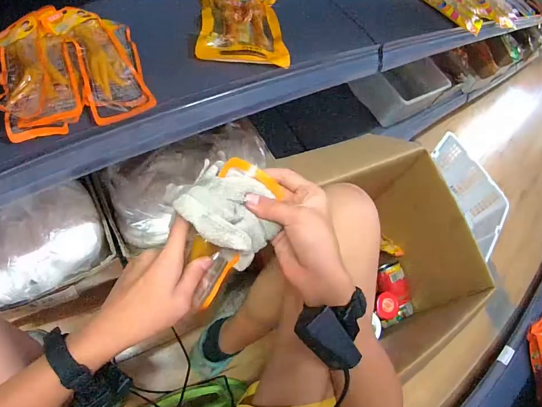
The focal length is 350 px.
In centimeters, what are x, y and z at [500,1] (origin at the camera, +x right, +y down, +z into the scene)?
(92.9, -70.2, 96.2)

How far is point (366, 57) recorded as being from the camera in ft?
1.796

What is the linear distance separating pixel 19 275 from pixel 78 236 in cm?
11.6

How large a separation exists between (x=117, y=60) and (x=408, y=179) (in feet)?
1.935

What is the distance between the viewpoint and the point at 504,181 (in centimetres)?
125.3

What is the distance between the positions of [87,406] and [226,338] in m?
0.374

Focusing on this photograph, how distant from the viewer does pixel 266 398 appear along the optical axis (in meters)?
0.407

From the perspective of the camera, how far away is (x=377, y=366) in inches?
13.57

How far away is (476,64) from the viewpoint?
4.095 feet

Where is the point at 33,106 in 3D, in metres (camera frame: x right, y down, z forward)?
(-0.240, -0.098, 0.289)

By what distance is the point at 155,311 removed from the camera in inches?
11.22

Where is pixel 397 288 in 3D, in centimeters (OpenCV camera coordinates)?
(31.6, 20.8, 80.9)

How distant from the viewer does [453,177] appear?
3.815 feet

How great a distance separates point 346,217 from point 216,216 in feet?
0.508

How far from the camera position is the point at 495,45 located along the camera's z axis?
127.0 centimetres

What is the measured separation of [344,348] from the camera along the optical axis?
29.6 cm
